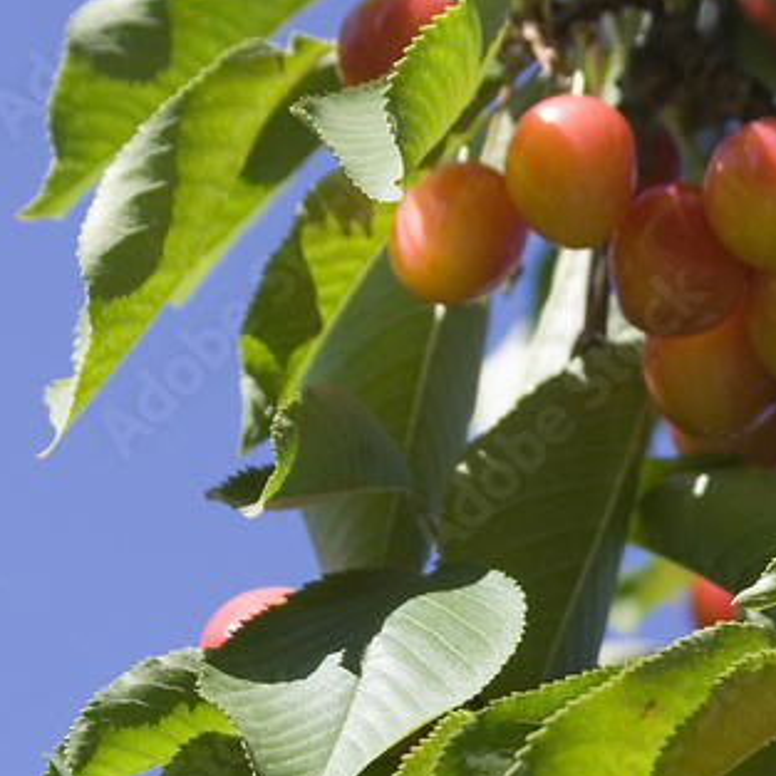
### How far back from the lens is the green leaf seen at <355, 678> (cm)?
37.3 cm.

